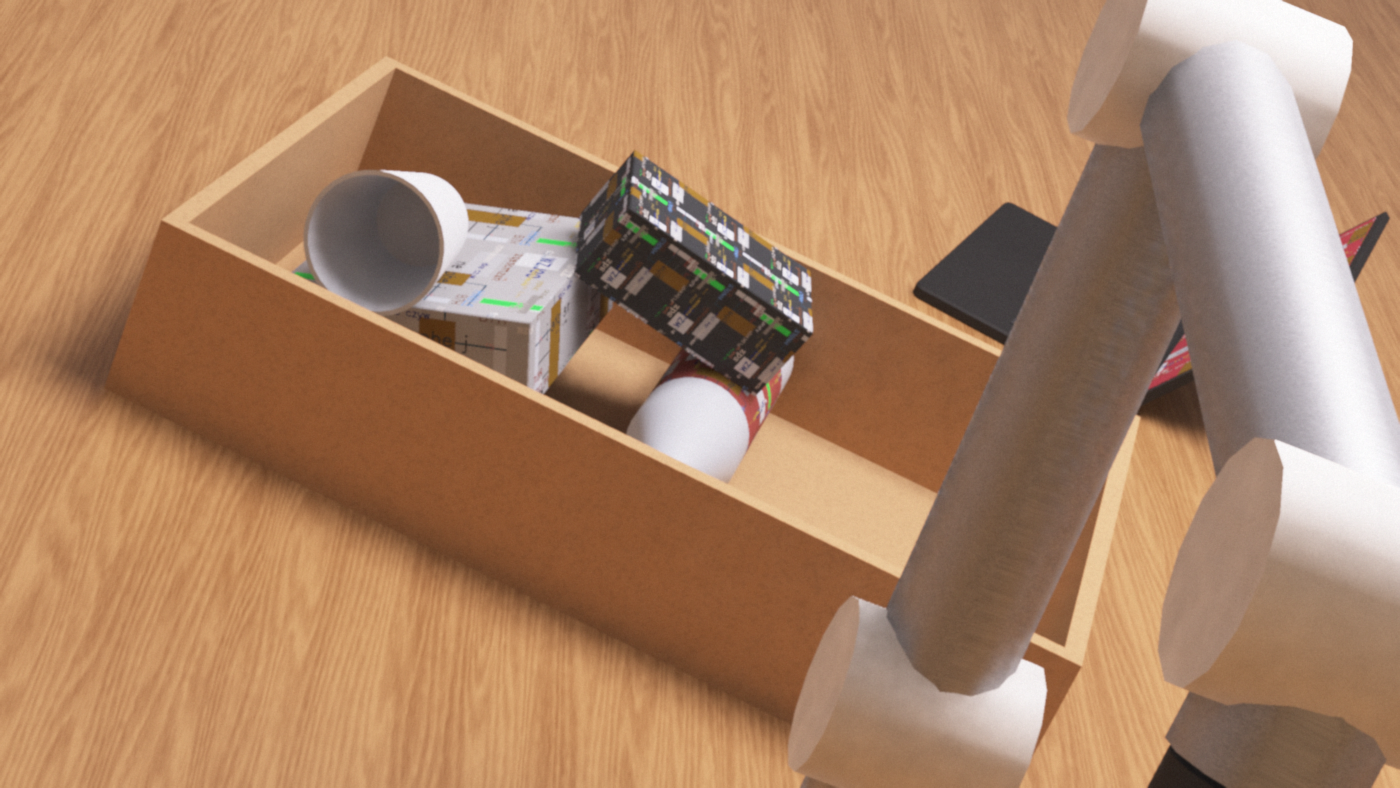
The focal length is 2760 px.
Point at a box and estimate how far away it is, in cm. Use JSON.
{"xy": [694, 274], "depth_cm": 180.5}
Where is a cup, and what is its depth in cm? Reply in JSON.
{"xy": [384, 237], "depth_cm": 178.9}
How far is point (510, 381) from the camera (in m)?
1.629
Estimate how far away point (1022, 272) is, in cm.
244.2
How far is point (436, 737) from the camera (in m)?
1.502
